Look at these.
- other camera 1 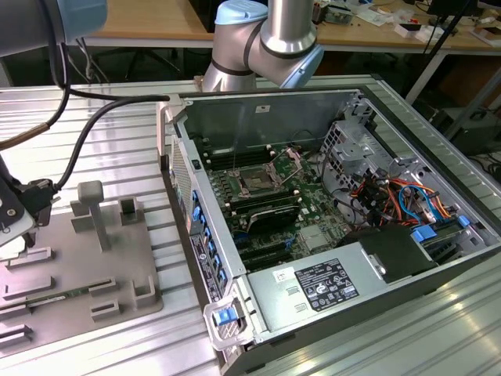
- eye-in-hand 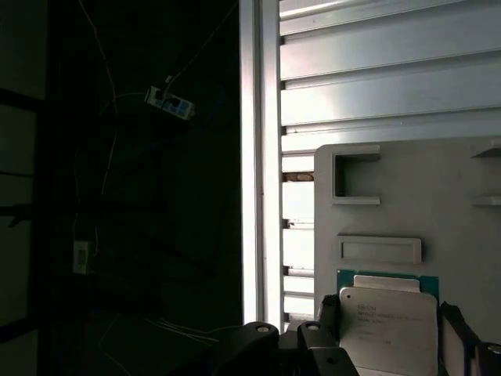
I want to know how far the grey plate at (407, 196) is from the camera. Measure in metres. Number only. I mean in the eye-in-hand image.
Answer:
0.209
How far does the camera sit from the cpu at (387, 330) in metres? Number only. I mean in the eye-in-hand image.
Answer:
0.137
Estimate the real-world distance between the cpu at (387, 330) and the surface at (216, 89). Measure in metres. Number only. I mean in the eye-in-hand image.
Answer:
1.074
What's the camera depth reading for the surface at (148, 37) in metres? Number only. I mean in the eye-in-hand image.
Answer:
1.213
